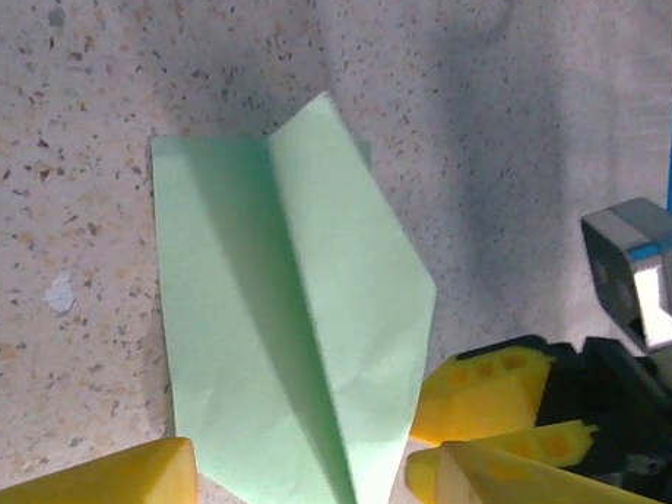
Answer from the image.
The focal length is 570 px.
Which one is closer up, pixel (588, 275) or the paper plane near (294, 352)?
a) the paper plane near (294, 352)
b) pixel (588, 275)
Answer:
a)
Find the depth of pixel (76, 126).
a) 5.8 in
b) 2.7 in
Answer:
a)
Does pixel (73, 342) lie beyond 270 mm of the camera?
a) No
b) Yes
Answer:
a)
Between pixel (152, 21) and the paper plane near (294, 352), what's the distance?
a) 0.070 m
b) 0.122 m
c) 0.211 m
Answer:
b)
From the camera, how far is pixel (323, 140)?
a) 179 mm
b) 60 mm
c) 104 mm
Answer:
a)
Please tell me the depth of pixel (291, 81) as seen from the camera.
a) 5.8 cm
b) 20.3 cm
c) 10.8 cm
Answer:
b)
